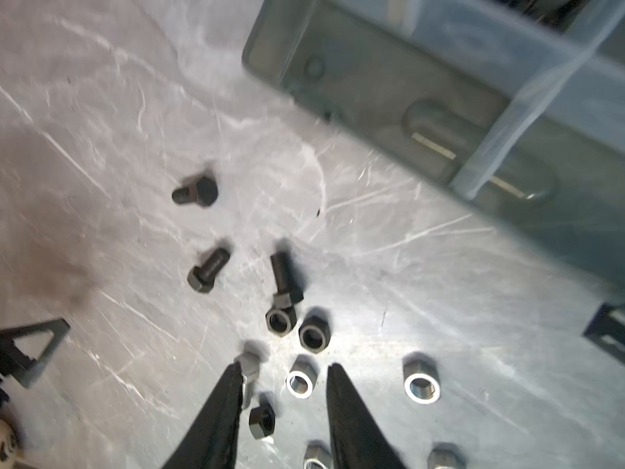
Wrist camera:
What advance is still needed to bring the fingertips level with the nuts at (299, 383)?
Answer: Something like 8.8 cm.
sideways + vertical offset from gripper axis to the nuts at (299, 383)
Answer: It's 1.5 cm to the right and 13.2 cm down in the gripper's frame.
